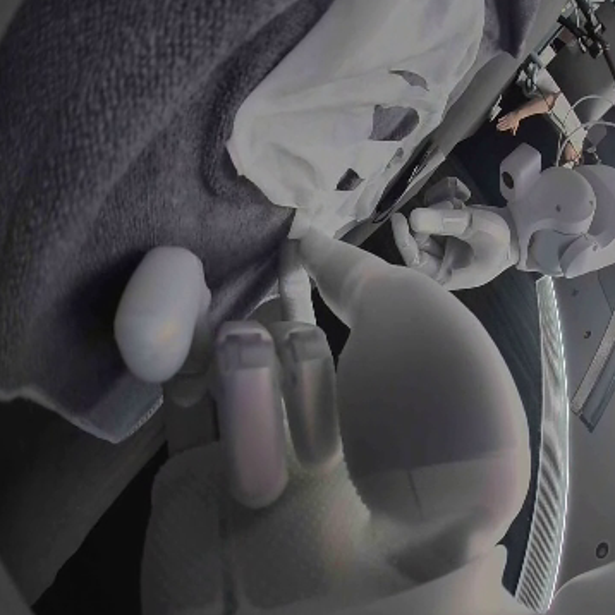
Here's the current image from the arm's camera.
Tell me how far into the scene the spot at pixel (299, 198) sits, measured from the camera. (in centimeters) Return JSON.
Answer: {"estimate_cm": 11.3}
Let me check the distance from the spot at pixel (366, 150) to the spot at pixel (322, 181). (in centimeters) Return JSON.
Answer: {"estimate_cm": 3.8}
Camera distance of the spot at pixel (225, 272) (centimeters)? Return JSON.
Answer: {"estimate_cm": 11.7}
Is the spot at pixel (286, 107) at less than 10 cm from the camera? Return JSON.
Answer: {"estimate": true}
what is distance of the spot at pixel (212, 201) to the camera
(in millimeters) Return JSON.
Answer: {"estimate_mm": 74}
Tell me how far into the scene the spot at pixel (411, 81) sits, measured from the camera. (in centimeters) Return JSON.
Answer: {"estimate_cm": 9.2}
